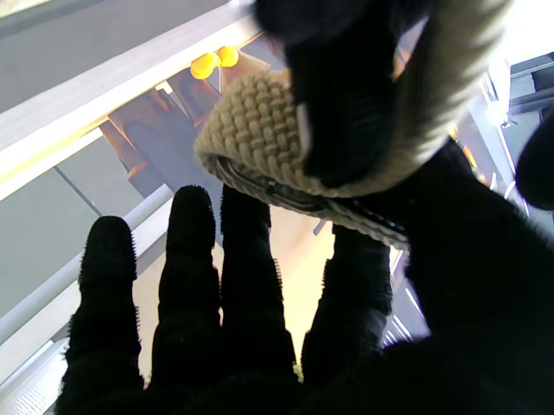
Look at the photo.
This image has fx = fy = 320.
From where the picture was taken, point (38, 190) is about 294 millimeters away.
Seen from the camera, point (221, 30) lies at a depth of 466 millimeters.
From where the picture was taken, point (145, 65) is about 383 millimeters away.
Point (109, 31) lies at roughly 363 millimeters from the camera.
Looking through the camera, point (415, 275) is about 69 millimeters away.
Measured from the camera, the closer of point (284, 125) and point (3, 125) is point (284, 125).
